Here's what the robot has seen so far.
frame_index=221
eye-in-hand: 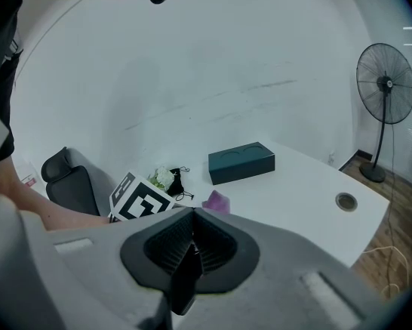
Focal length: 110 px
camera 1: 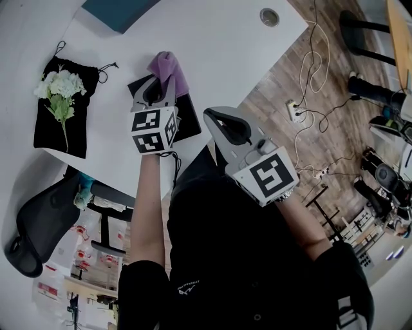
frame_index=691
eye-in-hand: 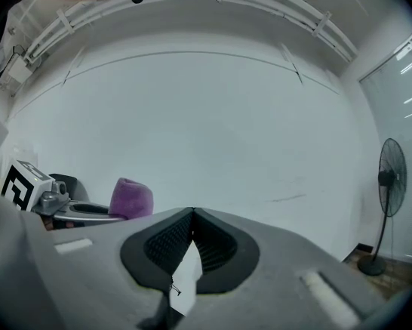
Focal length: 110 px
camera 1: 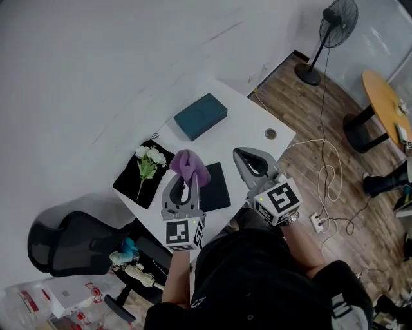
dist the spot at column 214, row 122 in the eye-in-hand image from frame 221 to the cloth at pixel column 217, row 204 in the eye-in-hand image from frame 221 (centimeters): 39.6
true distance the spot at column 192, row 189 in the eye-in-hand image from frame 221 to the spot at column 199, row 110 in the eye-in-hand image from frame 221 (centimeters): 35.6
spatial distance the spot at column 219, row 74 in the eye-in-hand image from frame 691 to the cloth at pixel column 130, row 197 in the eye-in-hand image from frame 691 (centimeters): 85.9
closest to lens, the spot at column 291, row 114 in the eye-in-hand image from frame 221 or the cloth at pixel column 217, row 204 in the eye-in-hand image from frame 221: cloth at pixel column 217, row 204 in the eye-in-hand image from frame 221
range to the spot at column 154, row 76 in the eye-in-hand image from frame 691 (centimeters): 60.0
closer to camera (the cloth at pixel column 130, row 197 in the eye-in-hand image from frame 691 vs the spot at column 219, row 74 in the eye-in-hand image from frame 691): cloth at pixel column 130, row 197 in the eye-in-hand image from frame 691
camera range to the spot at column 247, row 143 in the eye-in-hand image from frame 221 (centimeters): 58.3
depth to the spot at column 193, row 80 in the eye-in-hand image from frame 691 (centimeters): 62.2
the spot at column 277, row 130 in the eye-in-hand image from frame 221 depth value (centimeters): 58.1
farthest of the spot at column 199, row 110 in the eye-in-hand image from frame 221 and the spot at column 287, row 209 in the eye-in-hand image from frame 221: spot at column 199, row 110 in the eye-in-hand image from frame 221
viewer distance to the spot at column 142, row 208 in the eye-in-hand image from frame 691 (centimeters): 15.5
